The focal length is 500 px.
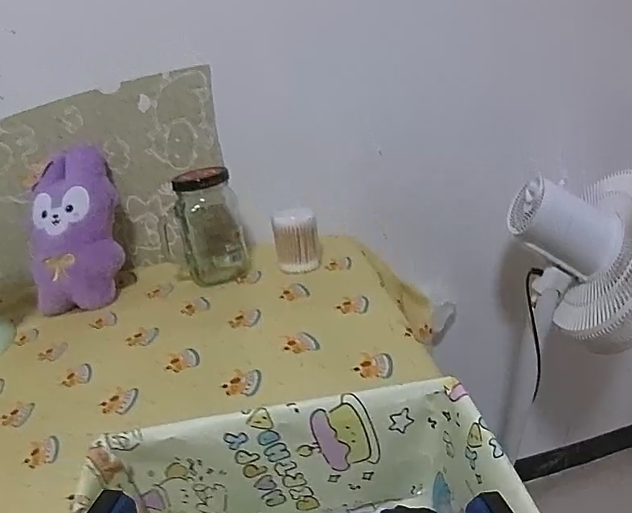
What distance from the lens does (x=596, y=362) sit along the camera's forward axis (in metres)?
0.973

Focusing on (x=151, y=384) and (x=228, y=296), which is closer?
(x=151, y=384)

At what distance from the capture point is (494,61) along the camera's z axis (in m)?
0.702

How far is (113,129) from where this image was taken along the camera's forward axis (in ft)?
2.127

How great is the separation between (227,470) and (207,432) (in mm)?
25

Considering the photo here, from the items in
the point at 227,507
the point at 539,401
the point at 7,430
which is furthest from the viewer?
the point at 539,401

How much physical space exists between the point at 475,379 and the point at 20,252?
849 mm

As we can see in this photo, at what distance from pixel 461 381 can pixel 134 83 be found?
770 millimetres

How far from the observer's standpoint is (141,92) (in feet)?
2.096

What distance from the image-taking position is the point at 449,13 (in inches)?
26.24

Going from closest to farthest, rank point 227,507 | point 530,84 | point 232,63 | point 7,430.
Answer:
point 227,507, point 7,430, point 232,63, point 530,84

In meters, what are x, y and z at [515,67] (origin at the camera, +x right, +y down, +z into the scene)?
(0.312, -0.316, 0.709)

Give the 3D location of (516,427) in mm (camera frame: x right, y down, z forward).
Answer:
(381, 304, 836)

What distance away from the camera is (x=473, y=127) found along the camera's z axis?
0.738 meters

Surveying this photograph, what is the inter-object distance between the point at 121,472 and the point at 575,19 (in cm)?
88.1

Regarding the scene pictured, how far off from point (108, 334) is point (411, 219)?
47.9 cm

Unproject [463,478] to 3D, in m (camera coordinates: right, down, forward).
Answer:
(0.073, 0.104, 0.215)

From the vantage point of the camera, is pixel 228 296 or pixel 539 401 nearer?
pixel 228 296

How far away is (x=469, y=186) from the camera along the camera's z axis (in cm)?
77.2

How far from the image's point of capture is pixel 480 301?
85.2 centimetres

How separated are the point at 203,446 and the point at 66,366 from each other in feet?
1.093

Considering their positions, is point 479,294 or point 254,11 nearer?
point 254,11

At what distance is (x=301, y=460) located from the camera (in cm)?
24.2
